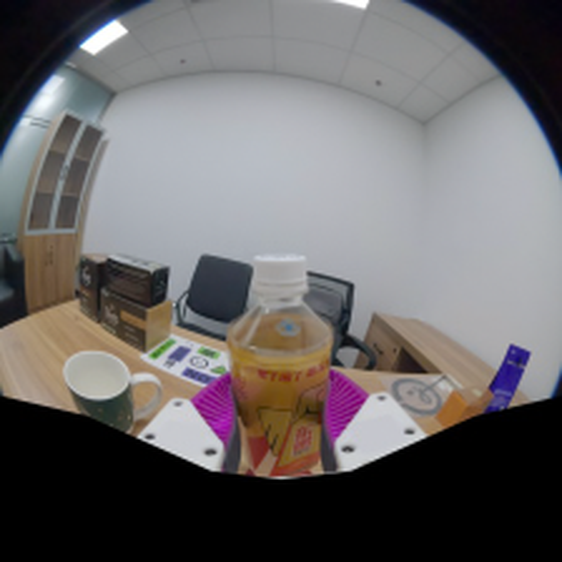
(1) Down or up in the picture: which way must the white cap @ (282, 274) go to end up at the mug?
Solution: down
(2) Along the camera's axes, how far is it from the bottle @ (279, 349) to the mug @ (109, 380) in each of left/right, up/down and forward/back? A rough figure will do.
Solution: left by 0.22 m, down by 0.10 m, forward by 0.10 m
(3) is a 0.06 m opening between the fingers too small for the white cap @ (282, 274)? True or false?
Solution: false
